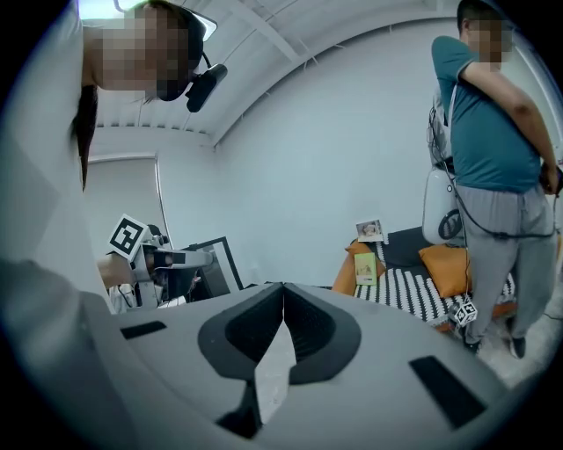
- For this photo, is pixel x=314, y=262 or pixel x=256, y=272 closer to the camera?
- Pixel x=314, y=262.
- What's the camera's distance to pixel x=317, y=185? Roughly is fine. Don't use digits.
- One hundred thirty-three centimetres.
- What depth does the camera see pixel x=217, y=186 at? Roughly is fine. Don't use digits.
- Two hundred twelve centimetres.
- How much more remote from the camera is pixel x=258, y=235 than pixel x=385, y=243? Roughly is fine. Don't use digits.
- One hundred centimetres.
